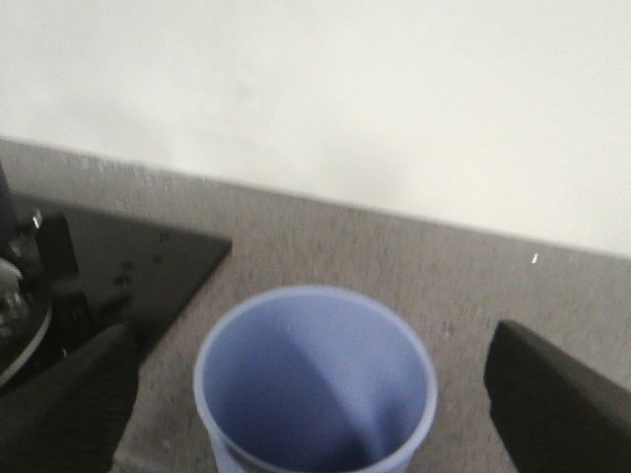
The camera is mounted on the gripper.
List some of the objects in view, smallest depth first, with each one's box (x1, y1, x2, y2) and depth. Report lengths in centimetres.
blue cup: [194, 286, 438, 473], 20.9 cm
black stovetop: [14, 196, 231, 357], 35.4 cm

